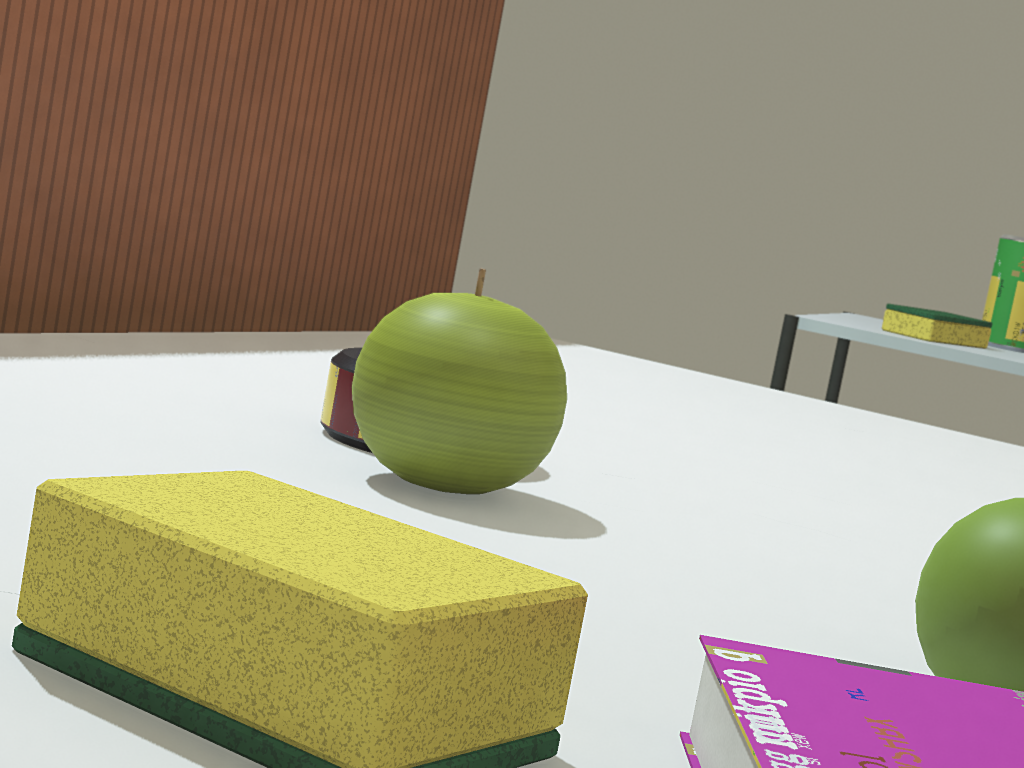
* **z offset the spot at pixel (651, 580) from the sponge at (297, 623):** 9.6 in.
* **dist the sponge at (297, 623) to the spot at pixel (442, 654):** 1.1 in.
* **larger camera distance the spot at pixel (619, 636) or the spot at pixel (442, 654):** The spot at pixel (619, 636).
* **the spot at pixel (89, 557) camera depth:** 15.4 in.
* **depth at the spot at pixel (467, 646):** 14.3 in.
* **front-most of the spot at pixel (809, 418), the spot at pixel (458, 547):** The spot at pixel (458, 547).
